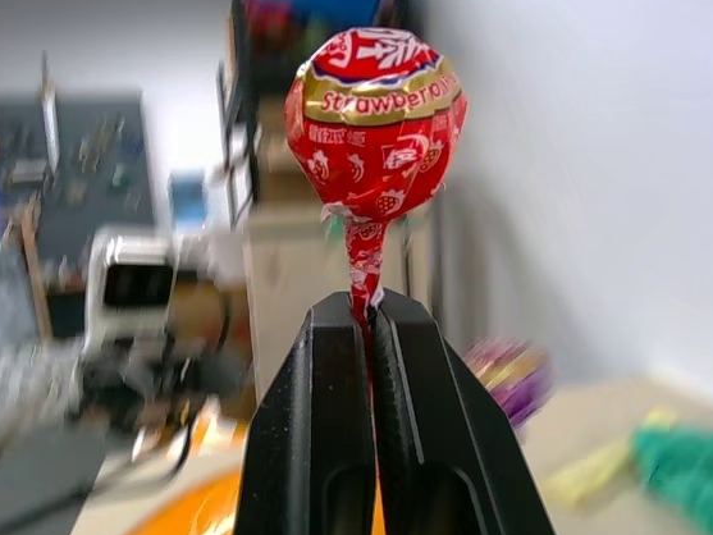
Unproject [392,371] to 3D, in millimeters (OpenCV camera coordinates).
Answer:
(5, 14, 70)

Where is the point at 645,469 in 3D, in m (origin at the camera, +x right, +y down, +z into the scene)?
(0.282, 0.197, 0.499)

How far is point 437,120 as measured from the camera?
0.294 ft

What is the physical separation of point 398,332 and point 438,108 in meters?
0.041

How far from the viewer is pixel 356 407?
0.062 m

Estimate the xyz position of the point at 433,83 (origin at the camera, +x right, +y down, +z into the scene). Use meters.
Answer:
(0.014, -0.033, 0.091)

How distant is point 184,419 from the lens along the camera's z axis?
28.5cm

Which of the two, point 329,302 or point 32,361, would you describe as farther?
point 32,361

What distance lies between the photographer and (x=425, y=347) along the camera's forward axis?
0.244 ft

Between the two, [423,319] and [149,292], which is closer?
[423,319]

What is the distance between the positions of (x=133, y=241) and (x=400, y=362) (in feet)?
0.844

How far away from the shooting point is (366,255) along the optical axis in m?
0.093

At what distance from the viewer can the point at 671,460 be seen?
0.478 metres

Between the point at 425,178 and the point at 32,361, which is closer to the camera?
the point at 425,178

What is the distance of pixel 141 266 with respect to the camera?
280mm

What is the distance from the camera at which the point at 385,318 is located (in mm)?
83

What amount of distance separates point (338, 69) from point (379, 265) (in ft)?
0.119

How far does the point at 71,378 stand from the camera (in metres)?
0.300

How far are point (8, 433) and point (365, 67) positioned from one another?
14.34 inches

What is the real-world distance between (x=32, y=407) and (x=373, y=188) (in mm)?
332
